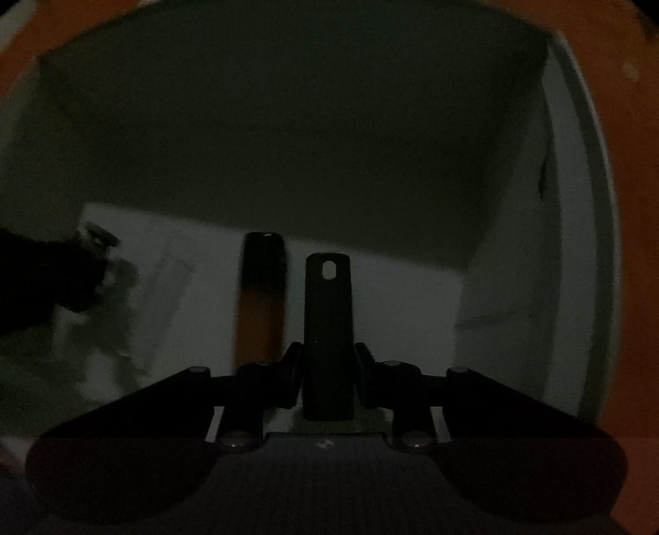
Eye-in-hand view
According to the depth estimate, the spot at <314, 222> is 20 centimeters from the camera.
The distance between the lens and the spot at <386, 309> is 19 centimeters.
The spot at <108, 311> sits 20 centimeters from the camera.
